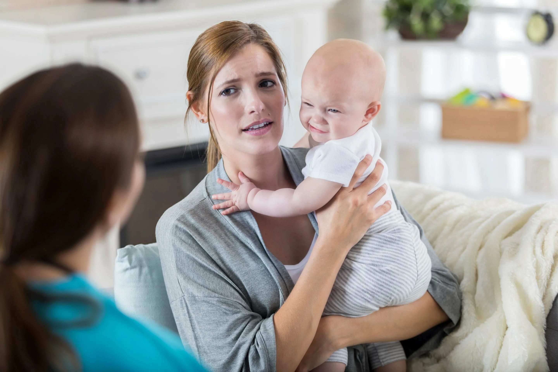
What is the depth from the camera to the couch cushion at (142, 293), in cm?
188.9
